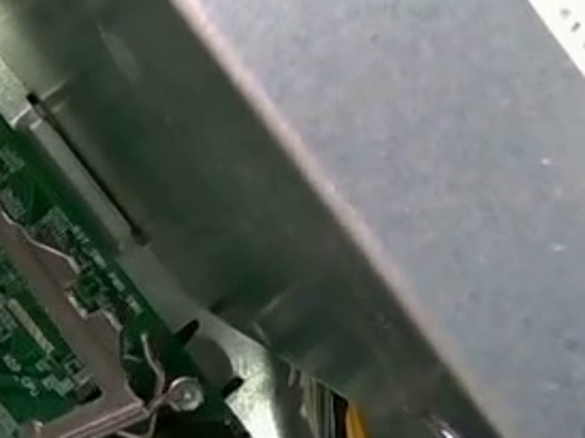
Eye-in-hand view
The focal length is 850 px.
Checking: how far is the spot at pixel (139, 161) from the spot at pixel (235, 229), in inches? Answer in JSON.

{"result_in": 1.4}

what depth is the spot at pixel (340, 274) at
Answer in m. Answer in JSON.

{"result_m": 0.064}

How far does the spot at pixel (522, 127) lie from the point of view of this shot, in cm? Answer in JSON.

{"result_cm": 5.7}

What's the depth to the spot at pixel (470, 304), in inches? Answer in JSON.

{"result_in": 2.2}

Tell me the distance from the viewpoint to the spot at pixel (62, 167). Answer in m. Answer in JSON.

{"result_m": 0.190}

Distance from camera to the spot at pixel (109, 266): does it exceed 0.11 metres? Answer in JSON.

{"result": true}

